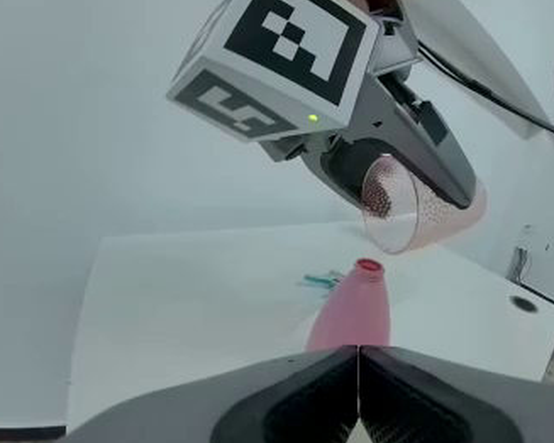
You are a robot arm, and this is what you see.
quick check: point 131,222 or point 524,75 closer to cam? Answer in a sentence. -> Checking point 131,222 against point 524,75, the one with less depth is point 131,222.
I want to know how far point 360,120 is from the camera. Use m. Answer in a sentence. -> From the viewpoint of this photo, point 360,120 is 0.125 m away.
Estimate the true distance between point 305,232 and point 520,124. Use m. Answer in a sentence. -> Measured point to point, point 305,232 and point 520,124 are 1.594 m apart.
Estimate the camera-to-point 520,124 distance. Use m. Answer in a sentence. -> Relative to the camera, point 520,124 sits at a depth of 1.056 m.
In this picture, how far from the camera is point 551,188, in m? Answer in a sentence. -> Point 551,188 has a depth from the camera of 1.328 m.
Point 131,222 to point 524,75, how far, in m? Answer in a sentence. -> A string stretched from point 131,222 to point 524,75 would measure 1.503 m.
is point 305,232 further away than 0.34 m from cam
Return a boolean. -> true
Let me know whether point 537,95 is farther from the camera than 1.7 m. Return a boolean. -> false
